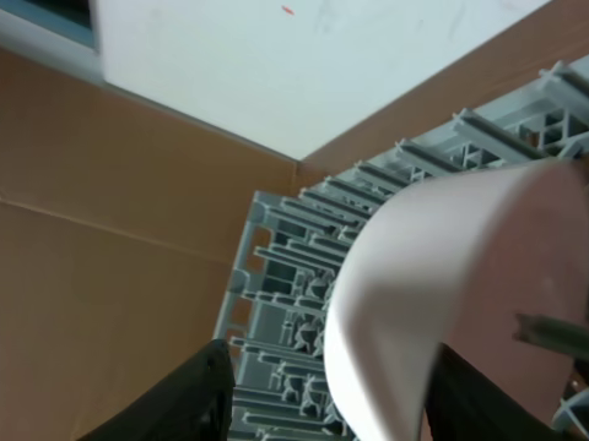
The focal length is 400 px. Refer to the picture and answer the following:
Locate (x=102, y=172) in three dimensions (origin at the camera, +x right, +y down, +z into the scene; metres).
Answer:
(-0.293, -0.074, 0.636)

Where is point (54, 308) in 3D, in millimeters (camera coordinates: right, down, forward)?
(-341, 125, 595)

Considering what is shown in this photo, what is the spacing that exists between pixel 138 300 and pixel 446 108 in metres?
0.52

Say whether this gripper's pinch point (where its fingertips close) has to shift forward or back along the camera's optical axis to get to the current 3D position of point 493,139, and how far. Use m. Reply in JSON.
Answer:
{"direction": "forward", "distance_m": 0.114}

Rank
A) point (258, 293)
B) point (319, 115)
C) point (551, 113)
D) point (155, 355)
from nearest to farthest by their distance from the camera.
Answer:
point (551, 113), point (258, 293), point (319, 115), point (155, 355)

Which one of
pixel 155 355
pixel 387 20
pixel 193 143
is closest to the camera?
pixel 387 20

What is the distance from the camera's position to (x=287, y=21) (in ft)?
1.35

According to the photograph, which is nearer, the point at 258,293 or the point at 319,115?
the point at 258,293

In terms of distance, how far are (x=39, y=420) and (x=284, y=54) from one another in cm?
58.9

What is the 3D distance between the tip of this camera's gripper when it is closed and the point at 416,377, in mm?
22

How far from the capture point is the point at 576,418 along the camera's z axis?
170 millimetres

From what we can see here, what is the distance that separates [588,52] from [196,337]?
61.9 centimetres

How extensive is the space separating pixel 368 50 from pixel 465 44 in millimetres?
98

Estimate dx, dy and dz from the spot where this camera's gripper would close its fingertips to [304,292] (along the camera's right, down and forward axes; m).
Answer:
(0.007, 0.058, 0.416)

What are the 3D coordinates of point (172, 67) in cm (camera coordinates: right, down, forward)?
(-17.0, -21.4, 57.2)

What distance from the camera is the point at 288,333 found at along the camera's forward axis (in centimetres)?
50.8

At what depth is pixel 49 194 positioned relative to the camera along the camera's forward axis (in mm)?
608

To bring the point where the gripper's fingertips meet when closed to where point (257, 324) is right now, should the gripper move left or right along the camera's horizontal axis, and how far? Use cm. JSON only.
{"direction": "left", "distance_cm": 5.4}

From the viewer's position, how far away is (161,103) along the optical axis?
0.68 metres

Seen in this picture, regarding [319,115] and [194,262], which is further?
[194,262]

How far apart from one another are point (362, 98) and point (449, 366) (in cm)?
46.2

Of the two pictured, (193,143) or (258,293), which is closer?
(258,293)

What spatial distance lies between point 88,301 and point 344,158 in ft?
1.41

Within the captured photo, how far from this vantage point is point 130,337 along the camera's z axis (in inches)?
24.61

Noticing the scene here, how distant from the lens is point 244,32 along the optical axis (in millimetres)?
450

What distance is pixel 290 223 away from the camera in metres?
0.54

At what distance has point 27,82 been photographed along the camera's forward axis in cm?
61.6
